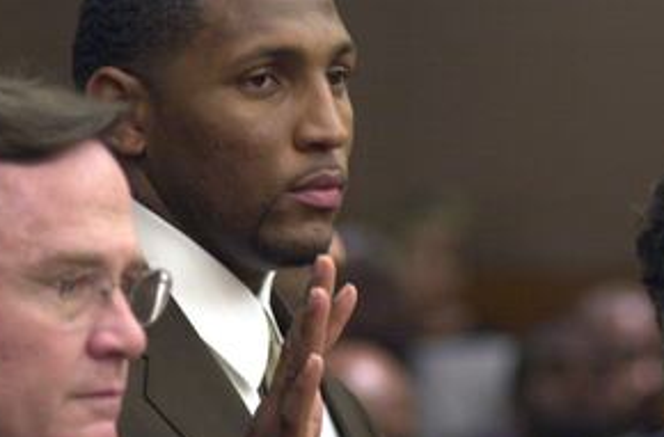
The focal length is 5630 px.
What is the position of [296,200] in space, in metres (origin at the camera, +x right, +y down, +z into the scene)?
(-0.04, -0.02, 5.78)

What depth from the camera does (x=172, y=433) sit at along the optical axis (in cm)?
570

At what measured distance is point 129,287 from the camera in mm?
4736

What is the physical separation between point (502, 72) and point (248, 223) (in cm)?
1332

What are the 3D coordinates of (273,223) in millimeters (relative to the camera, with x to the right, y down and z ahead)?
(-60, 5, 5791)

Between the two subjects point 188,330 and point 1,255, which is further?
point 188,330

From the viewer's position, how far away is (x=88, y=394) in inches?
180

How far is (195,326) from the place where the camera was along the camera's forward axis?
590cm

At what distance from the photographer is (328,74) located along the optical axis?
591cm

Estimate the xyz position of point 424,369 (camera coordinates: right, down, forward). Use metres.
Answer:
(0.26, 0.42, 15.63)

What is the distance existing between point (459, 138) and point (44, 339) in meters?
14.7

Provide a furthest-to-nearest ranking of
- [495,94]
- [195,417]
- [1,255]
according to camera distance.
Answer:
1. [495,94]
2. [195,417]
3. [1,255]

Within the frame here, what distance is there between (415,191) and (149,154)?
1320cm

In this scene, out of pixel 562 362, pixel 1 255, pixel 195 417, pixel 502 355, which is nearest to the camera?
pixel 1 255

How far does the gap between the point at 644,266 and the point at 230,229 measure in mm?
1117

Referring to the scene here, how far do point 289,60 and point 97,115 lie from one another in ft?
3.58

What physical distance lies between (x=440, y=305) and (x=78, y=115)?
1236 cm

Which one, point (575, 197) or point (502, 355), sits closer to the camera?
point (502, 355)

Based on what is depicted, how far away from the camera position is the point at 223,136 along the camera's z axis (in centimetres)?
575

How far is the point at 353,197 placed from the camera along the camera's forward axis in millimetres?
19269

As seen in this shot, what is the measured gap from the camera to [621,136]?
753 inches

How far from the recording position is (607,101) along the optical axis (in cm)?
1909

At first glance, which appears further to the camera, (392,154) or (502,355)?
(392,154)
